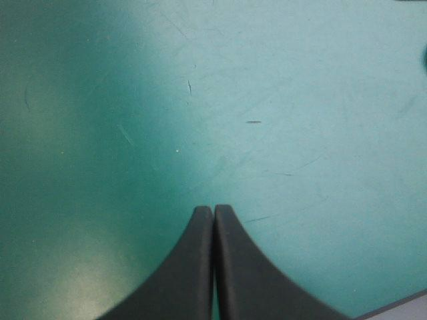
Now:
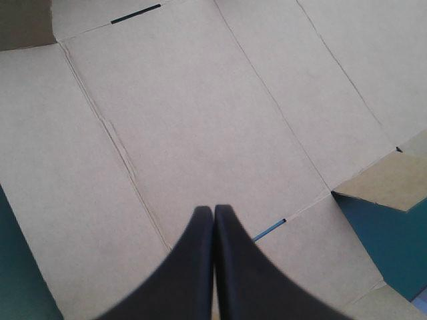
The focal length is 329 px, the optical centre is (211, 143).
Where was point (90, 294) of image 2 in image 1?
[154, 74]
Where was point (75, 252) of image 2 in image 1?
[144, 23]
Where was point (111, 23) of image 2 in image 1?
out of view
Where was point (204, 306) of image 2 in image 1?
on the gripper
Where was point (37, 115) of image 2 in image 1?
out of view
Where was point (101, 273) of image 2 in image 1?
[172, 53]
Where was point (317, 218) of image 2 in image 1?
out of view
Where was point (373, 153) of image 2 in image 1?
out of view
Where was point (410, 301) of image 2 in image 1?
out of view
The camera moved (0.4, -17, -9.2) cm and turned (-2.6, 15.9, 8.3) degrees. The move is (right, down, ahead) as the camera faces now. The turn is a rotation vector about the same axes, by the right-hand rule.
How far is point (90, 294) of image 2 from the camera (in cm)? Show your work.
Same point in image 1: (154, 74)
Lens distortion: small
With the camera's turn undone = (154, 74) rotated by (2.6, -15.9, -8.3) degrees = (39, 68)
Shift in y = 68 - 294 = -226 px
Pixels from centre = 68 - 143 = -75 px
Depth = (focal length × move down - pixels from centre × move ahead) / shift = (329 × (-17) - (-75) × (-9.2)) / (-226) = (-5593 - 690) / (-226) = -6283 / (-226) = 27.8 cm
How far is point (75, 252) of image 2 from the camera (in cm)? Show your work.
Same point in image 1: (144, 23)
Lens distortion: small
With the camera's turn undone = (144, 23) rotated by (2.6, -15.9, -8.3) degrees = (17, 11)
Shift in y = 11 - 252 = -241 px
Pixels from centre = 11 - 143 = -132 px
Depth = (focal length × move down - pixels from centre × move ahead) / shift = (329 × (-17) - (-132) × (-9.2)) / (-241) = (-5593 - 1214.4) / (-241) = -6807.4 / (-241) = 28.2 cm
